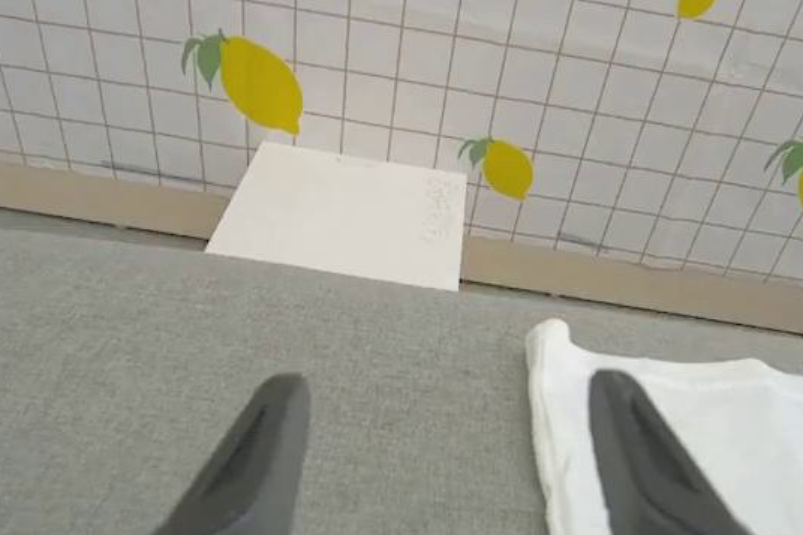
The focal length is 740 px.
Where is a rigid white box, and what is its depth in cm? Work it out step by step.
Position in the image: (346, 216)
Edge pixels: (234, 195), (463, 230)
Apparent size = sqrt((463 - 234)^2 + (230 - 195)^2) = 232 px
Actual size ≈ 22.1 cm
Distance = focal length * actual size / apparent size = 740 * 22.1 / 232 = 70.5 cm
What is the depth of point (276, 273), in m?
0.30
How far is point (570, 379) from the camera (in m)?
0.26
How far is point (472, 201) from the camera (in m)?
0.80
